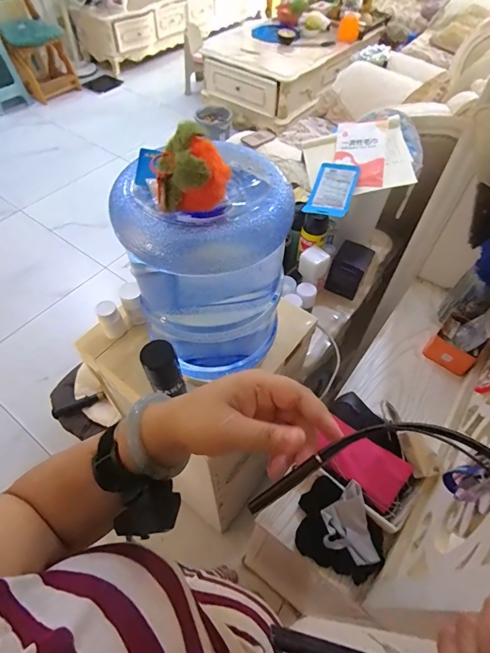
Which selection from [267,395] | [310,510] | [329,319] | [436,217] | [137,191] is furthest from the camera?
[329,319]

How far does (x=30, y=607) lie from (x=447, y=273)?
1.00m

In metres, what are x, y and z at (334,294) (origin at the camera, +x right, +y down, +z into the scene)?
(0.268, -0.097, 1.118)

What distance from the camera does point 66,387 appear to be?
1282mm

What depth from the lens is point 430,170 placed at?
1.15 m

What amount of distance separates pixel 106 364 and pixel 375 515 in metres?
0.50

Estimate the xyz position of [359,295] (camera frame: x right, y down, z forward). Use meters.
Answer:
(0.348, -0.096, 1.134)

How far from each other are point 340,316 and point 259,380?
0.85 m

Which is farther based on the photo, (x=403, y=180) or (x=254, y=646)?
(x=403, y=180)

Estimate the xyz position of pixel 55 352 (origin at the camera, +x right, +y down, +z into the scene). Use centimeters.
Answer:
(-93.2, 12.7, 183.0)

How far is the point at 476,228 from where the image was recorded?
2.117ft

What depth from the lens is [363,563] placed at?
1.852 feet

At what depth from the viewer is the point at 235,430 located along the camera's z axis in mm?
273

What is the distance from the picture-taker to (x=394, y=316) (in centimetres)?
88.0

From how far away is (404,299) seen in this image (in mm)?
914

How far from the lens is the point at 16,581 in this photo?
0.26 metres

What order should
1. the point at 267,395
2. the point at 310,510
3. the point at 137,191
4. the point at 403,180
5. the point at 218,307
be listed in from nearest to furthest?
1. the point at 267,395
2. the point at 137,191
3. the point at 218,307
4. the point at 310,510
5. the point at 403,180

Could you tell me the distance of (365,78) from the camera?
84.82 inches

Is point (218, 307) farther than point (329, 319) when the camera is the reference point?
No

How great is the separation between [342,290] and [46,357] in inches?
58.02

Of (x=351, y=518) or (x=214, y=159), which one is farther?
(x=351, y=518)

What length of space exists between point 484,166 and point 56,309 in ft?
6.27
